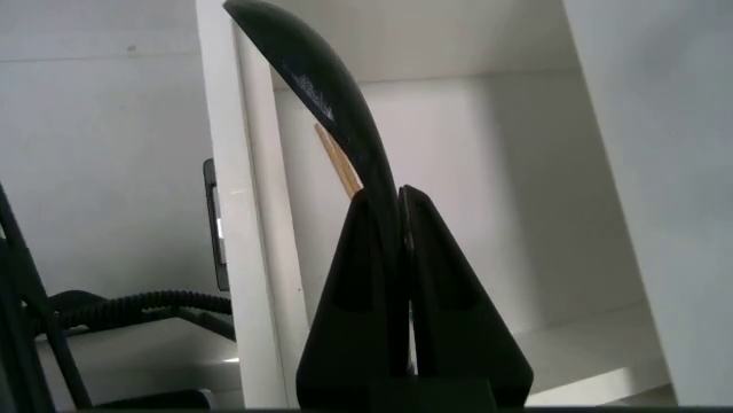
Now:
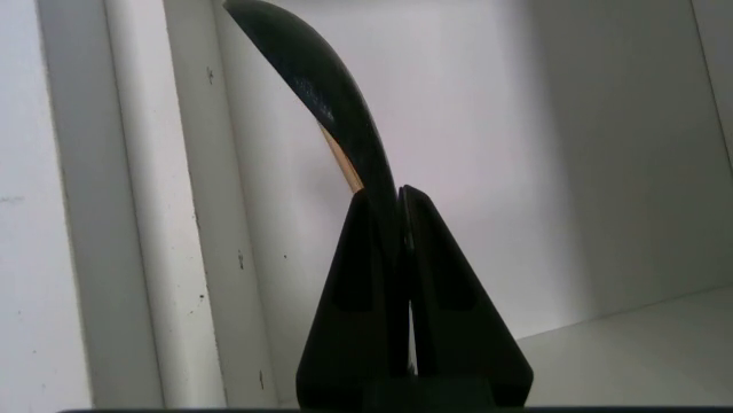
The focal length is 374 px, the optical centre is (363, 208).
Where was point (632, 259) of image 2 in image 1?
[571, 281]
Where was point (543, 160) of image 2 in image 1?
[504, 208]
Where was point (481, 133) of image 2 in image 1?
[460, 189]
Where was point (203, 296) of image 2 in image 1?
[301, 290]
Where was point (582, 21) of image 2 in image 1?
[530, 110]
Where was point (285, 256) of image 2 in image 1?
[321, 276]
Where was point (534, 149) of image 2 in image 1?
[498, 201]
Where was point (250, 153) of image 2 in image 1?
[297, 202]
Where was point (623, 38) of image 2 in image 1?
[559, 122]
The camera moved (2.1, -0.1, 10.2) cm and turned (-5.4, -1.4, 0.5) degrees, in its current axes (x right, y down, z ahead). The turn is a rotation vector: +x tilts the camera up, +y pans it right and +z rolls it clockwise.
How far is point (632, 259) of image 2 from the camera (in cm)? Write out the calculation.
Same point in image 1: (571, 281)
Lens distortion: small
Corrected for the turn = (571, 281) rotated by (5.4, 1.4, -0.5) degrees = (581, 244)
Parallax in x = 581 - 632 = -51 px
Pixels from centre = 581 - 363 = 218 px
Depth = (focal length * move right - pixels from centre * move ahead) / parallax = (374 * 2.1 - 218 * 10.2) / (-51) = (785.4 - 2223.6) / (-51) = -1438.2 / (-51) = 28.2 cm
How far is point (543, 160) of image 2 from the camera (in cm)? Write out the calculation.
Same point in image 1: (504, 208)
Lens distortion: small
Corrected for the turn = (504, 208) rotated by (5.4, 1.4, -0.5) degrees = (515, 171)
Parallax in x = 515 - 543 = -28 px
Pixels from centre = 515 - 363 = 152 px
Depth = (focal length * move right - pixels from centre * move ahead) / parallax = (374 * 2.1 - 152 * 10.2) / (-28) = (785.4 - 1550.4) / (-28) = -765 / (-28) = 27.3 cm
